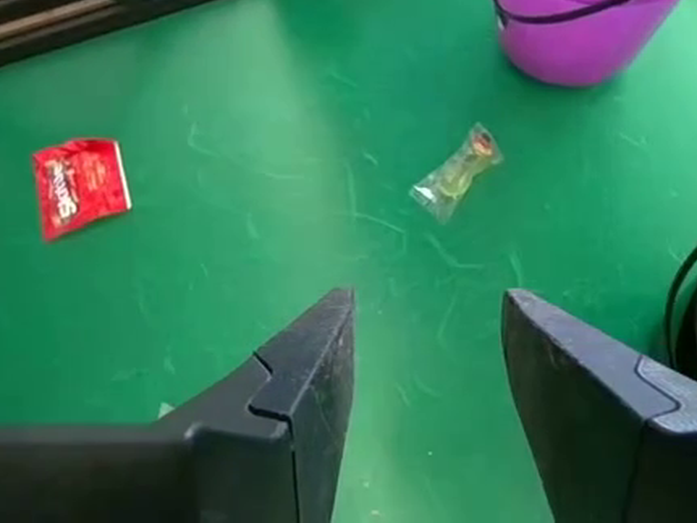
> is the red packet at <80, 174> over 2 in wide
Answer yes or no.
Yes
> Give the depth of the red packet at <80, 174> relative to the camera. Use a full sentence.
From the lens, the red packet at <80, 174> is about 44 cm away.
